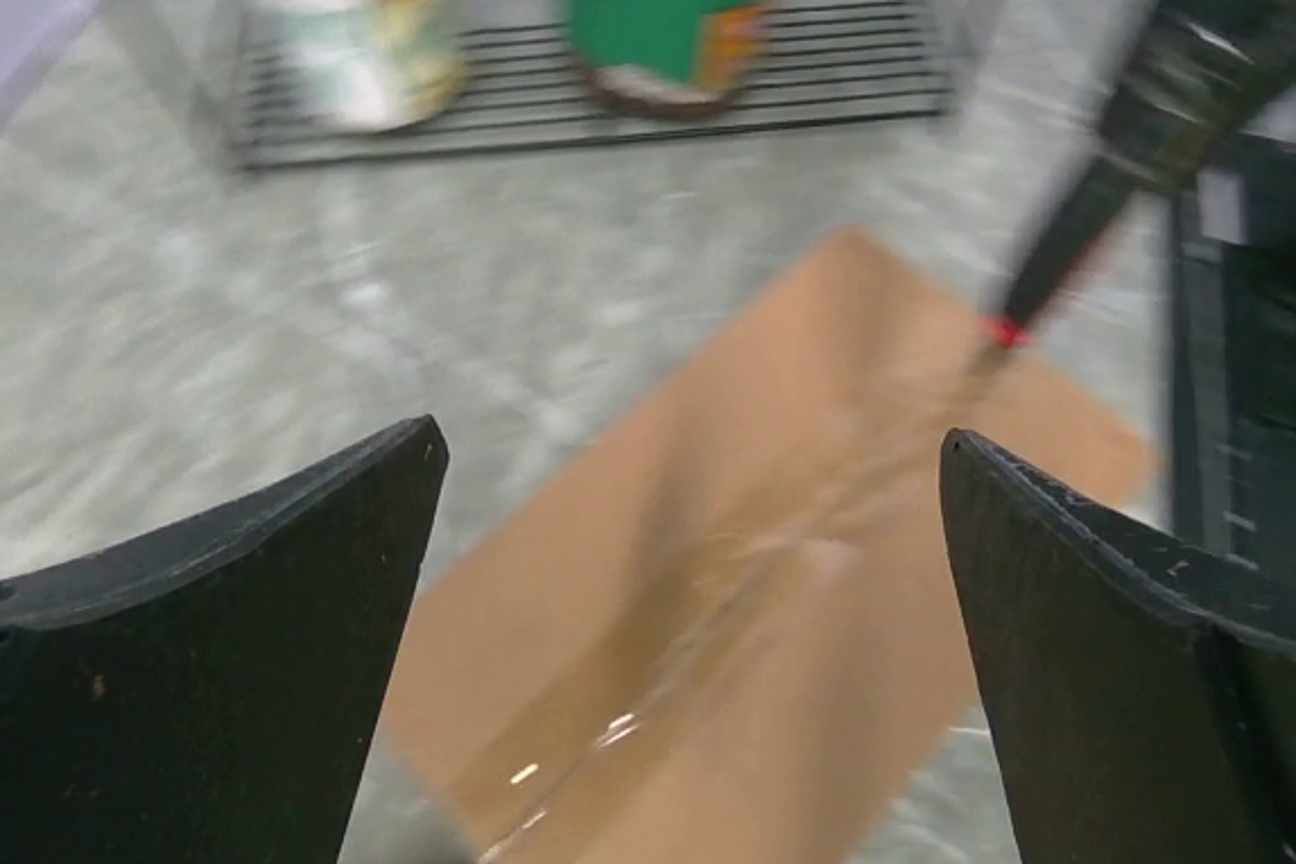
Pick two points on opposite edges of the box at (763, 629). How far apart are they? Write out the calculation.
Actual size ≈ 15.7 cm
Edge pixels: (597, 442), (901, 783)
Apparent size = √((901 - 597)² + (783 - 442)²) = 457 px
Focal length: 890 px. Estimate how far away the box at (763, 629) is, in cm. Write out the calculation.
Distance from the camera = focal length · actual size / apparent size = 890 · 15.7 / 457 = 30.6 cm
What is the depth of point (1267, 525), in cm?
43.5
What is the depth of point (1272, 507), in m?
0.440
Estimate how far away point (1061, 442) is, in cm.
34.1
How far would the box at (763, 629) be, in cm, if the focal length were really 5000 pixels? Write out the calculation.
Distance from the camera = focal length · actual size / apparent size = 5000 · 15.7 / 457 = 171.8 cm
